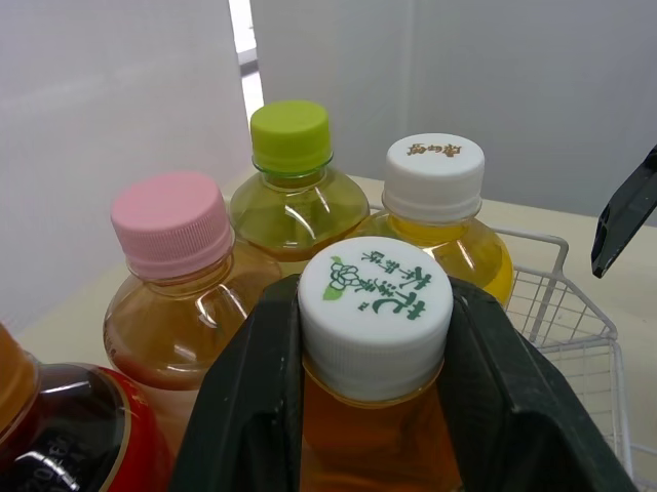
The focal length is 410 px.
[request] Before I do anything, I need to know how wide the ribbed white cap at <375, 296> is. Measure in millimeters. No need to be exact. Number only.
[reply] 28
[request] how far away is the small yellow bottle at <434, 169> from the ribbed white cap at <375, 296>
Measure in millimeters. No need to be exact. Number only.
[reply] 48
